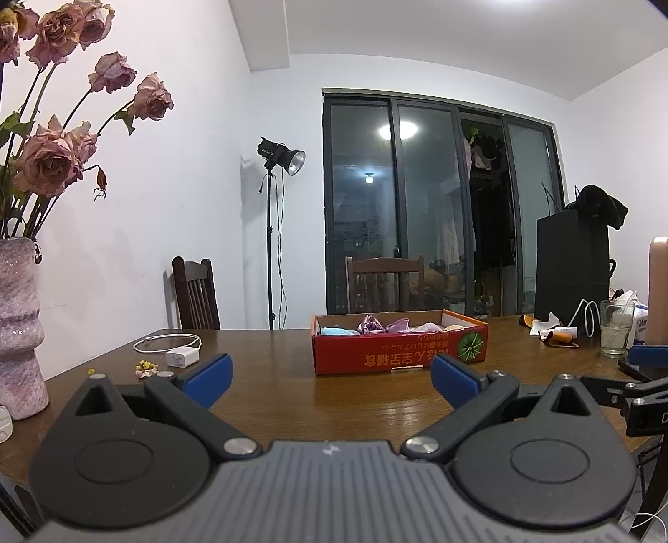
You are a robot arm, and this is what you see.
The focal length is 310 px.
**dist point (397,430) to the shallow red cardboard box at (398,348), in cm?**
20.8

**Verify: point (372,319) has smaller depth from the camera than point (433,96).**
Yes

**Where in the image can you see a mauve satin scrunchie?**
(371,323)

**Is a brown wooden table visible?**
Yes

